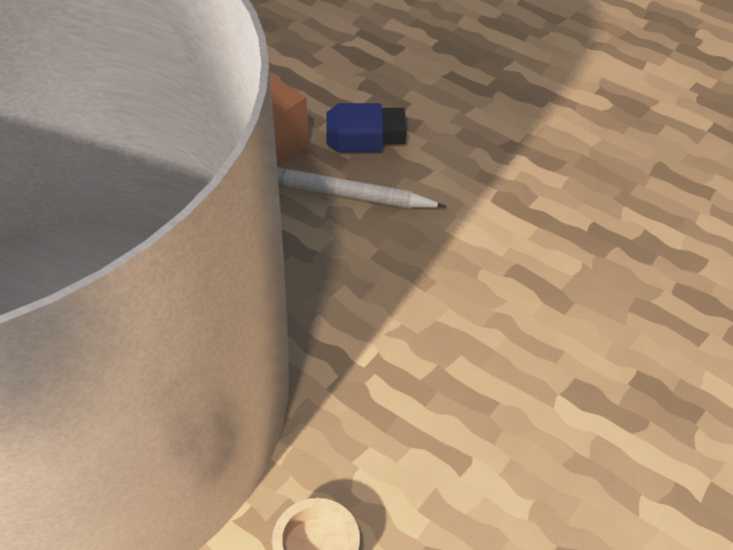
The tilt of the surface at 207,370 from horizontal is 90°.
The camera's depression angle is 50°.
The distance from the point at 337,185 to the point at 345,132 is 3.1 cm.
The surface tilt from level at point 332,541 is 0°.
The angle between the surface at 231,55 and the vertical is 0°.
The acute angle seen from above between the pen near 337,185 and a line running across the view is 14°.
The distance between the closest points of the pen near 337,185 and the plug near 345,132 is 2.2 cm.
